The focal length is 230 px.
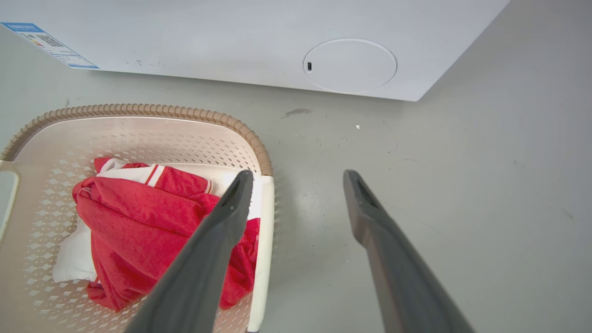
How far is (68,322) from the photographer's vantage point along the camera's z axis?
0.741ft

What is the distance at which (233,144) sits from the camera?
240 mm

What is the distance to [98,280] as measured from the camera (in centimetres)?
27.0

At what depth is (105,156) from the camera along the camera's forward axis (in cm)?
31.6

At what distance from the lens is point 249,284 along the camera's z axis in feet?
0.926

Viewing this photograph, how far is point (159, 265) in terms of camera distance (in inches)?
10.16

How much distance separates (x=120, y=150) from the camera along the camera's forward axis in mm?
306

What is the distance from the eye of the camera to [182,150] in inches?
11.79

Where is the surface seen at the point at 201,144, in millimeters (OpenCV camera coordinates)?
(-111, -25, 274)

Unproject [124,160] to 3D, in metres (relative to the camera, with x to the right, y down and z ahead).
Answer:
(-0.242, -0.006, 0.320)

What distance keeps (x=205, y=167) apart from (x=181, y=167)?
0.110 ft

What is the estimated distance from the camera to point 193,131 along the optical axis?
25.3cm

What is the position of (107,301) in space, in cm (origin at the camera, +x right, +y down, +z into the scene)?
(-22.0, 16.1, 25.8)
